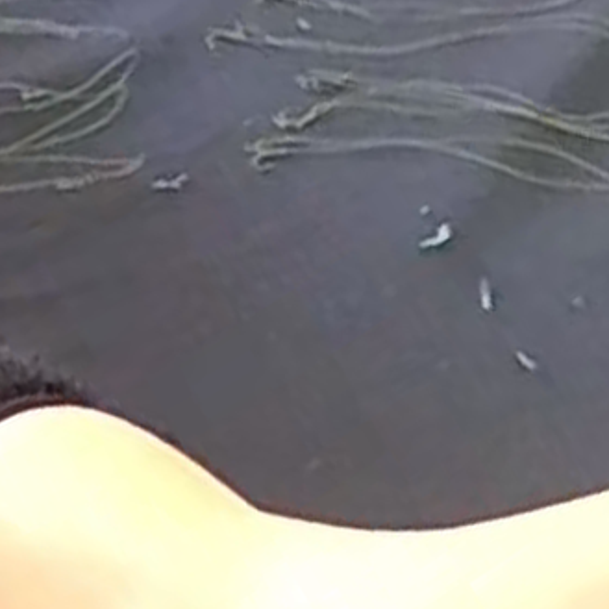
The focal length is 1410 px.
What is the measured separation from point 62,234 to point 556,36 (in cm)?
19.3

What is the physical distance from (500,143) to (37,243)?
0.146m

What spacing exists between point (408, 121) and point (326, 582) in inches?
11.48

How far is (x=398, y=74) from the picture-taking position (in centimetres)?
46.6

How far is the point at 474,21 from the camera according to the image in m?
0.495

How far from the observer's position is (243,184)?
41.9 centimetres

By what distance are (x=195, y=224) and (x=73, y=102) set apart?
0.223 feet

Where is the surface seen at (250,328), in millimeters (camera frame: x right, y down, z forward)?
(-14, 6, 378)

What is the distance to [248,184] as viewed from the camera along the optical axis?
1.374 feet

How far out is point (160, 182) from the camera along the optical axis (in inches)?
16.32

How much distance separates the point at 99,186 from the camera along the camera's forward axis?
410 millimetres

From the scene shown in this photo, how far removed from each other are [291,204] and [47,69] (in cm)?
10.1

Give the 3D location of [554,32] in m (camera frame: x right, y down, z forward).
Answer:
(0.087, -0.095, 0.487)

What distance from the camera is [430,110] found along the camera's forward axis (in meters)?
0.450

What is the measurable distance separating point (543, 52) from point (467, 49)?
2.6 cm

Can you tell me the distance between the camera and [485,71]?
0.467 metres

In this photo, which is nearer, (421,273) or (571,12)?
(421,273)

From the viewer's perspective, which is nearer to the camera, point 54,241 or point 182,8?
point 54,241

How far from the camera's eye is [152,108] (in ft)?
1.448

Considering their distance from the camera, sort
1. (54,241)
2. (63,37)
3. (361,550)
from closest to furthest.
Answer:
(361,550) → (54,241) → (63,37)

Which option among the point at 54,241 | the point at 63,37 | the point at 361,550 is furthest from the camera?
the point at 63,37

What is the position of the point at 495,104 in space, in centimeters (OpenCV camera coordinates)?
(6.1, -6.4, 45.0)

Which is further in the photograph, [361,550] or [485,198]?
[485,198]
